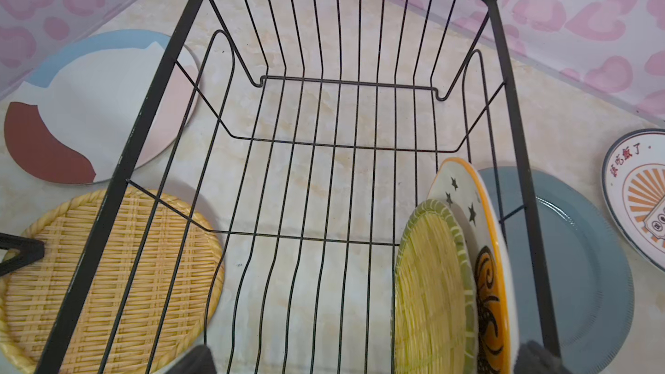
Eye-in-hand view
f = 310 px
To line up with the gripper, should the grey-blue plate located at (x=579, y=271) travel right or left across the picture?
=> left
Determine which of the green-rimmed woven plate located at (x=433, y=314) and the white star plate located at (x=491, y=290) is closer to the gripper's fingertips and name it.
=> white star plate
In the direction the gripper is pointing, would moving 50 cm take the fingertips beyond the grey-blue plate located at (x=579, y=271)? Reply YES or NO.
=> YES
